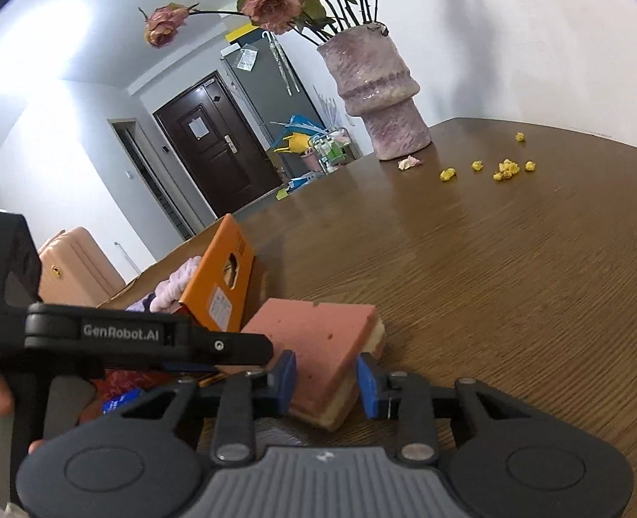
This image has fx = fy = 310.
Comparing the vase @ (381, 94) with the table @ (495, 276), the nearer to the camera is the table.
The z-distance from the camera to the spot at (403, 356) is 6.9 in.
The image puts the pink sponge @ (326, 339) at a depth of 6.0 in.
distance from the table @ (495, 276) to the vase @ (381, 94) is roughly 14.9 in
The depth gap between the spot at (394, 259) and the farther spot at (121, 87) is 122.1 in.
